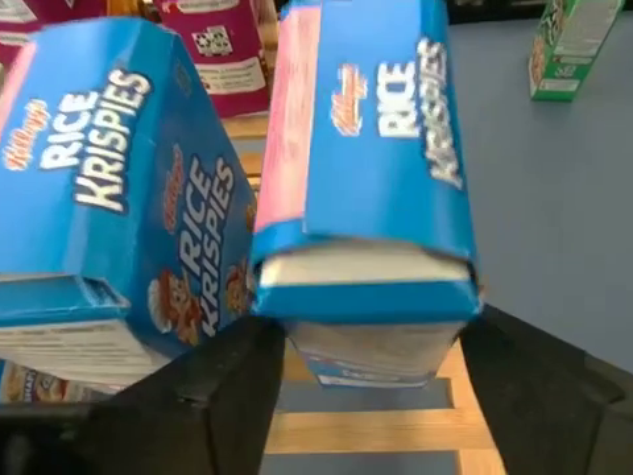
Camera view: the blue cereal box seen at [81, 276] left or right of the gripper? left
Looking down the gripper's axis, how far ahead of the tips is the pink Raisin Bran box seen at [215, 24]? Answer in centimeters. Roughly is fine. Digits only. 11
Looking at the image, is the pink Raisin Bran box seen at [215, 24] situated on the gripper's left or right? left
What's the distance to the blue cereal box seen at [81, 276] from the camera position? Answer in centimeters. Roughly is fine. Digits only. 7
